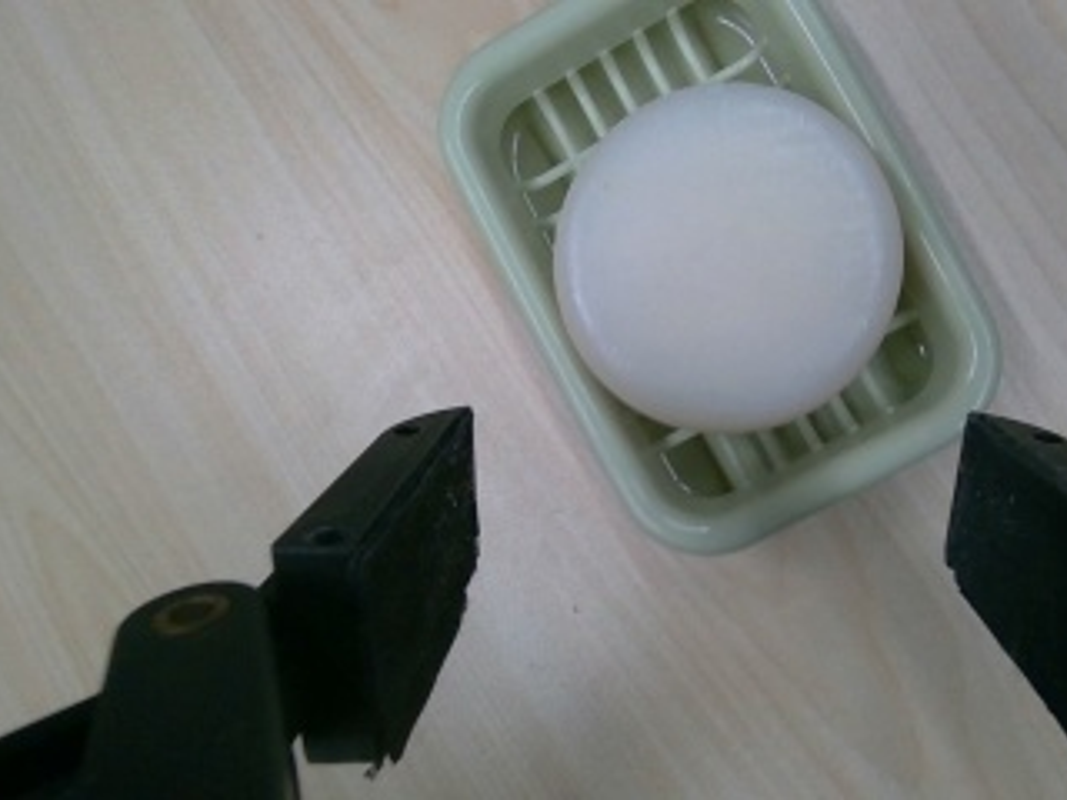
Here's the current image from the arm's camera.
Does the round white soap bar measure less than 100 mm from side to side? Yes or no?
yes

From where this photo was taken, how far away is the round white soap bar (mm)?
129 mm

